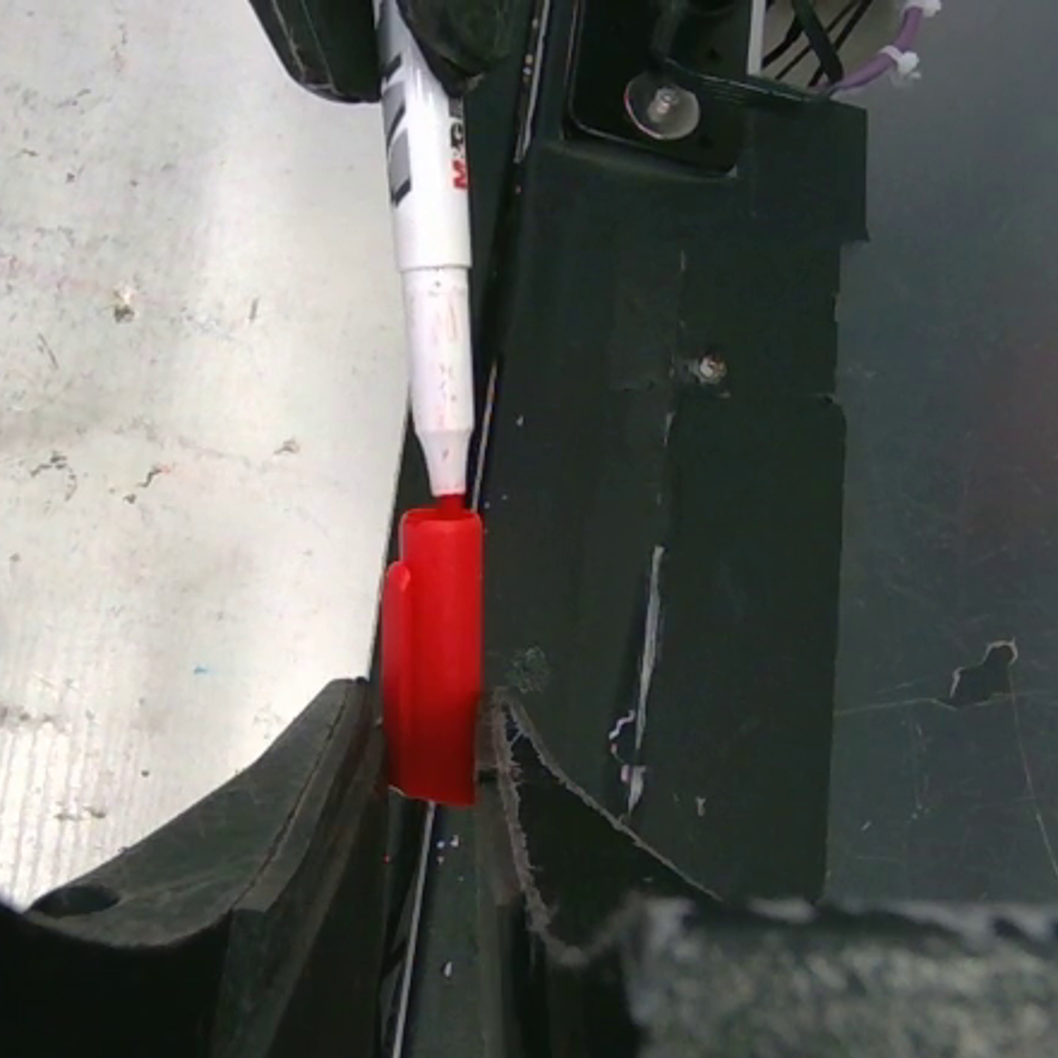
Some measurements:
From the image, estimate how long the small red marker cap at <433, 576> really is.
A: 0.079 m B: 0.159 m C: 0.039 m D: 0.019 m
C
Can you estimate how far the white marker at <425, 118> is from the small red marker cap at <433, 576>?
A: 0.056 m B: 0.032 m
A
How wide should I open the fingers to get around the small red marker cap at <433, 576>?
0.013 m.
